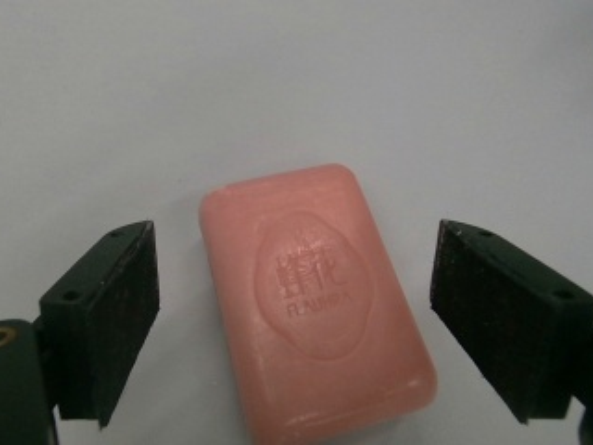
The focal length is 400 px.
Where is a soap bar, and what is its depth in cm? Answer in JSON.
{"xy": [334, 368], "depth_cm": 10.6}
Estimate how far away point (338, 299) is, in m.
0.11
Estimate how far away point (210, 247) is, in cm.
12.3
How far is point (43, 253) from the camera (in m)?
0.15
